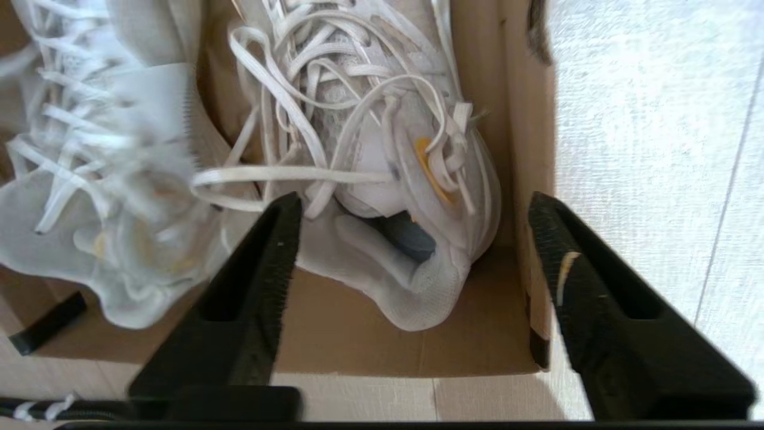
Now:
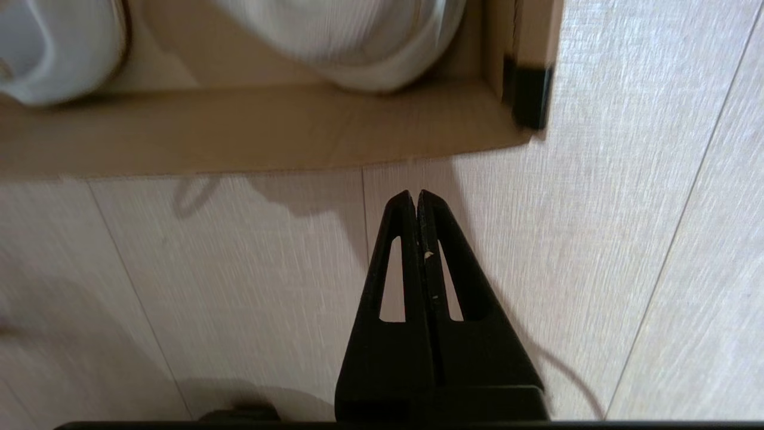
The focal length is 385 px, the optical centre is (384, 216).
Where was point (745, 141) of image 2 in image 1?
[734, 287]
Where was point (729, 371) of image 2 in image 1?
out of view
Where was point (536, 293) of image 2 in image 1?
[573, 394]
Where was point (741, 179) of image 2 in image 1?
[737, 314]
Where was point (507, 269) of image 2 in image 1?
[546, 374]
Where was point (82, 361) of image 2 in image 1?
out of view
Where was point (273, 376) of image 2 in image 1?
out of view
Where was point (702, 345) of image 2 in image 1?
out of view
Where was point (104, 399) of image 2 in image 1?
out of view
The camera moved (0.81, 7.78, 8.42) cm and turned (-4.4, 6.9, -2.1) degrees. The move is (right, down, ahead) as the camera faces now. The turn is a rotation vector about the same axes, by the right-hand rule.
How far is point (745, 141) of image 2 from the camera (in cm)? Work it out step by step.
In image 1: (734, 287)
Lens distortion: small
Without the rotation = (734, 287) rotated by (4.4, -6.9, 2.1) degrees = (652, 262)
Disparity in y = 262 - 141 = 121 px
Pixels from centre = 262 - 216 = 46 px
Depth = (focal length * move down - pixels from centre * move ahead) / disparity = (385 * 7.78 - 46 * 8.42) / 121 = (2995.3 - 387.32) / 121 = 2607.98 / 121 = 21.6 cm
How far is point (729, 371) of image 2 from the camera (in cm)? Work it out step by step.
In image 1: out of view, so can't triangulate
Depth: about 28.9 cm
